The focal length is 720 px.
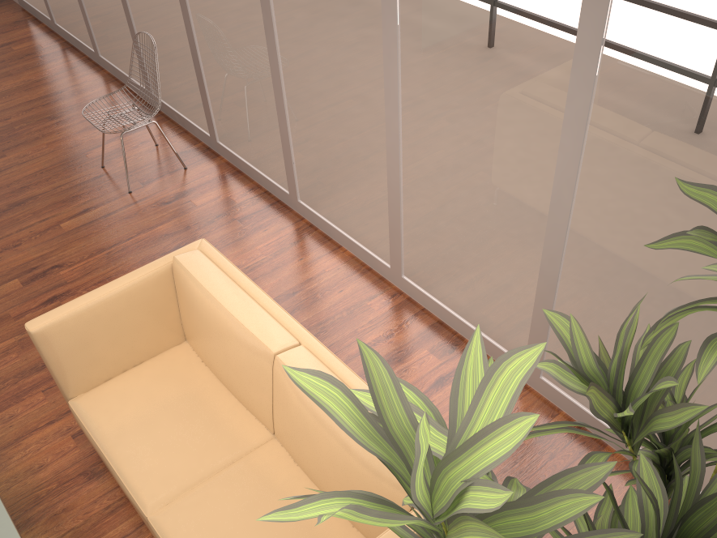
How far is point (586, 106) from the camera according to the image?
254 cm

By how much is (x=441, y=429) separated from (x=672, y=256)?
1.66 metres

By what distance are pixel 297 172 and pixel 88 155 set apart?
1.95m

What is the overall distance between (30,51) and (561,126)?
6050 millimetres

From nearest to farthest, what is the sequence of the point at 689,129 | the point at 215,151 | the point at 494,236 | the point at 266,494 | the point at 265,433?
the point at 689,129, the point at 266,494, the point at 265,433, the point at 494,236, the point at 215,151

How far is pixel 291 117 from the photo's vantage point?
4.29 meters

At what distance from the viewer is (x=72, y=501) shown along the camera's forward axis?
3206 mm

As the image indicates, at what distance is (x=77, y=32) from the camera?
6.81 meters

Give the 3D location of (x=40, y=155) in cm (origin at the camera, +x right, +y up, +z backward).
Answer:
(-242, 85, -557)

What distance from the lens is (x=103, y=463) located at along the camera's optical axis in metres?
3.36

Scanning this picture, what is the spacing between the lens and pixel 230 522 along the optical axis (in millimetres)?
2608

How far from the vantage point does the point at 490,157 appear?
3059 millimetres

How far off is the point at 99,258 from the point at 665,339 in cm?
367

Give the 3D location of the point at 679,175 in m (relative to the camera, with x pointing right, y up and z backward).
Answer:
(1.05, 0.31, -2.36)

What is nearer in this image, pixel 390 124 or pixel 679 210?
pixel 679 210

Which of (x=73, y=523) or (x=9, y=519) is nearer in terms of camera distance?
(x=9, y=519)

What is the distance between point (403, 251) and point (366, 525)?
1799mm

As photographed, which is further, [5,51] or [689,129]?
[5,51]

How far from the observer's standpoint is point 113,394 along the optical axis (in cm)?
313

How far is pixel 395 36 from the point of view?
3.20 meters

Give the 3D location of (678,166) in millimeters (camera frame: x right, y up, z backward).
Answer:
(1046, 333, -2353)

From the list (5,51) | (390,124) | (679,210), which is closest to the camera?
(679,210)

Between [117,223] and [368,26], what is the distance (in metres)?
2.37
